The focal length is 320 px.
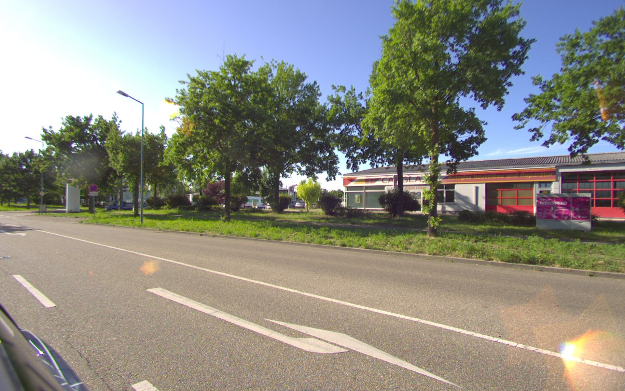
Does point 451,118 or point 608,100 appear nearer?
point 451,118

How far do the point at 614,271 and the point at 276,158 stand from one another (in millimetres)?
14323

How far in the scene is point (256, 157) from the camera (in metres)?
17.1

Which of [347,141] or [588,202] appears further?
[347,141]

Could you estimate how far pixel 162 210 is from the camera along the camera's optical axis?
43969 mm

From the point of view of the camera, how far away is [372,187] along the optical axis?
3512cm

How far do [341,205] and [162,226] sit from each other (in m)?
13.5

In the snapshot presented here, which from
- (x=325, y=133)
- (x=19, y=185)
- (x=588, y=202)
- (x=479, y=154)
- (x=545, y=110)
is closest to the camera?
(x=588, y=202)

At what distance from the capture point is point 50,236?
15.6 metres

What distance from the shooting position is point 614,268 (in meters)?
7.49

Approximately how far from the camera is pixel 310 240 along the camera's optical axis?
1286 cm

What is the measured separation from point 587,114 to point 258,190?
617 inches

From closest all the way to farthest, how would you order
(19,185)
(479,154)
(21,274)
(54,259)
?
(21,274)
(54,259)
(479,154)
(19,185)

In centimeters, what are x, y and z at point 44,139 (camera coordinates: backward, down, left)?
(-3160, -515, 2563)

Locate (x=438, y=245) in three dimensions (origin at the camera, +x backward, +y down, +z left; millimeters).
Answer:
(-10225, 1569, -4118)

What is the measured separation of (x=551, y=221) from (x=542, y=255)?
27.8 feet

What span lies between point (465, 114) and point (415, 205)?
12003mm

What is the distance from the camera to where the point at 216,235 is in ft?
52.1

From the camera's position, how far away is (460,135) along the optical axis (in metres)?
19.7

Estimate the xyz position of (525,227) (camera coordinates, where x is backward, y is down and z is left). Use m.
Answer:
(-15.94, 1.60, -10.68)

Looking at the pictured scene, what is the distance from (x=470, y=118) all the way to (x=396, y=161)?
7738 millimetres

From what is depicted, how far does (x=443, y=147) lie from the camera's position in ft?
38.6
